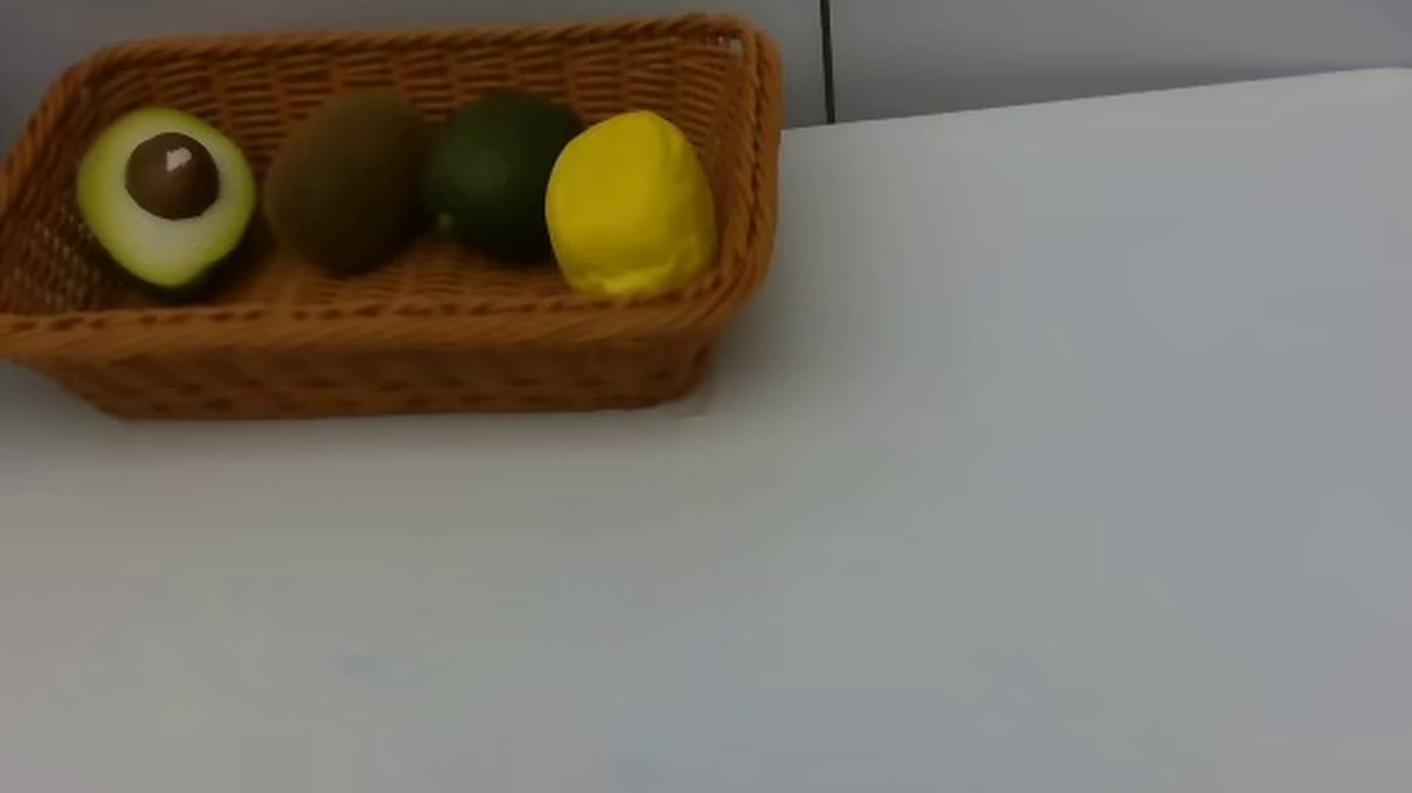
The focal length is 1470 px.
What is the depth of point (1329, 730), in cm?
42.6
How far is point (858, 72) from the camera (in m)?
0.670
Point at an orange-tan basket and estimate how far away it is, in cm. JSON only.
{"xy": [445, 330], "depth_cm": 47.4}
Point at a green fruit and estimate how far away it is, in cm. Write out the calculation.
Pixel: (494, 155)
Edges: (479, 249), (516, 91)
Size in pixels = sqrt((516 - 479)^2 + (249 - 91)^2) = 162 px
True size ≈ 6.1 cm
Depth = focal length * true size / size in pixels = 1470 * 6.1 / 162 = 55.4 cm
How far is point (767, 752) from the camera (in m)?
0.436
